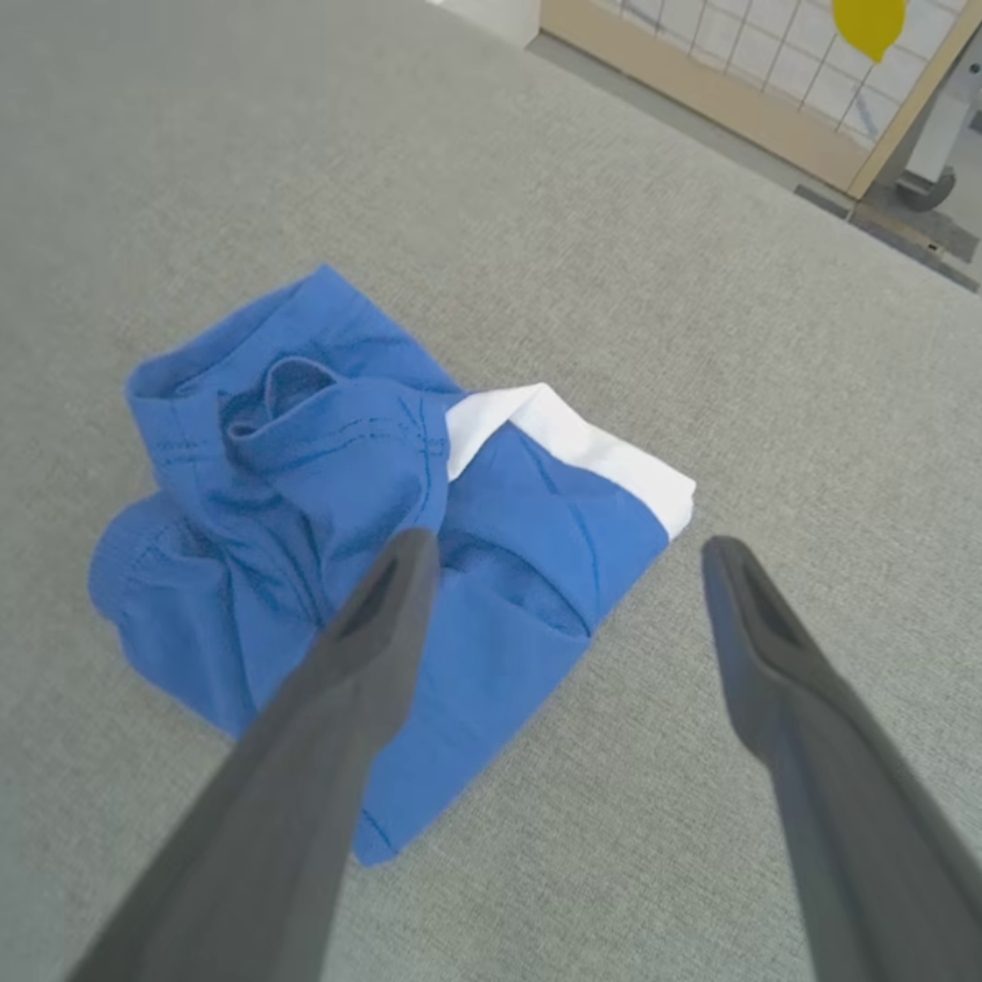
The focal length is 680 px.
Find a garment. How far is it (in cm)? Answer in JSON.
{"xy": [322, 445], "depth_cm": 19.4}
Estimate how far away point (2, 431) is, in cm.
25.7
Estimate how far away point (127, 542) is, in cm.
19.4
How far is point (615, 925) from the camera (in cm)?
22.2
